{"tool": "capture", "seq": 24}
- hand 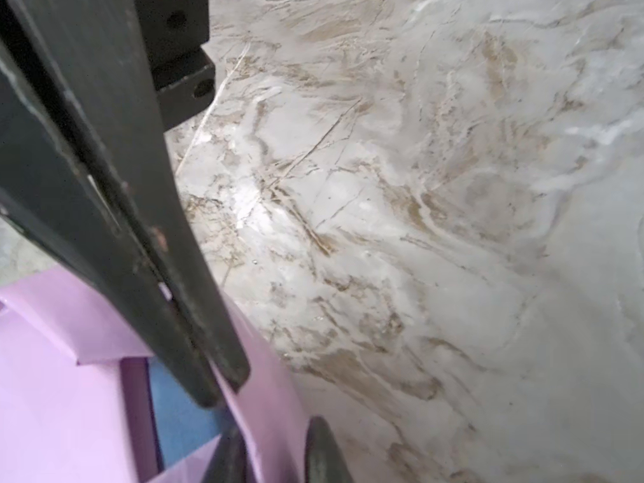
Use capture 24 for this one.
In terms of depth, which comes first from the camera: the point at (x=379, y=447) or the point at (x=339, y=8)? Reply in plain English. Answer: the point at (x=379, y=447)
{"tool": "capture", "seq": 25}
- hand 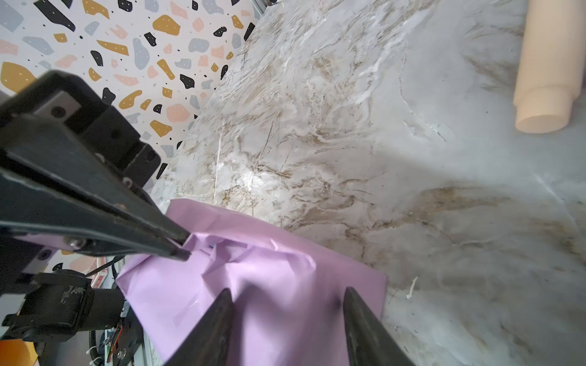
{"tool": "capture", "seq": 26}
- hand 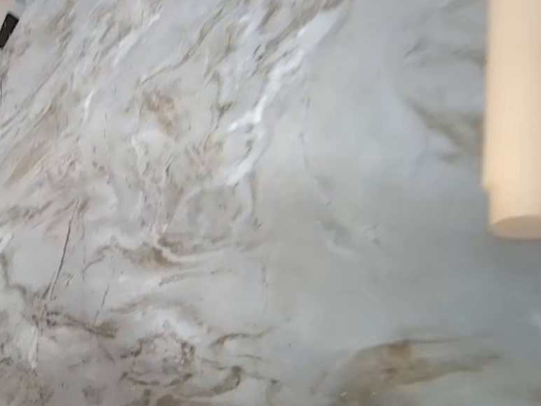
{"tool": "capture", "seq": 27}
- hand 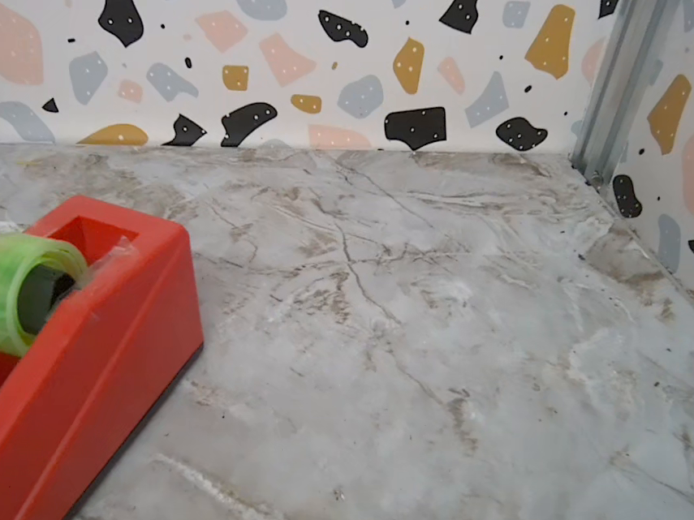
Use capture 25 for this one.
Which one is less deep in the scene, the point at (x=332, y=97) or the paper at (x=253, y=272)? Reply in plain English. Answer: The paper at (x=253, y=272) is nearer the lens.
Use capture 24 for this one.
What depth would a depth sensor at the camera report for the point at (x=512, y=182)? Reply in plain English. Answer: It's about 276 millimetres away.
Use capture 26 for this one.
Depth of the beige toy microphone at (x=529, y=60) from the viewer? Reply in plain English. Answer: Its depth is about 270 millimetres.
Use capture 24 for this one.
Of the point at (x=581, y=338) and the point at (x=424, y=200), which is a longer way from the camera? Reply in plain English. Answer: The point at (x=424, y=200) is the farther one.
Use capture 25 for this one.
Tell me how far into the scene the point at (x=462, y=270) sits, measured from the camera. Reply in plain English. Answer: Its depth is about 153 millimetres.
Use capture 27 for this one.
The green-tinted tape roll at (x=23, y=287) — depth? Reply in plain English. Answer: It's 184 millimetres away.
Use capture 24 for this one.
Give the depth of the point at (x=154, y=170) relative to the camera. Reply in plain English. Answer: 74 millimetres, roughly.
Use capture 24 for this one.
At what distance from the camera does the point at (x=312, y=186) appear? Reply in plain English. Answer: Roughly 322 millimetres.
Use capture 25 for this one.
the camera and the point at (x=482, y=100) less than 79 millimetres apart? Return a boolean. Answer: false
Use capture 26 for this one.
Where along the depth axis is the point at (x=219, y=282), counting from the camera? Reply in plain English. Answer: Depth: 303 millimetres.
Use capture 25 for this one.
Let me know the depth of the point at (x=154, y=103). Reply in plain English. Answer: It's 581 millimetres away.
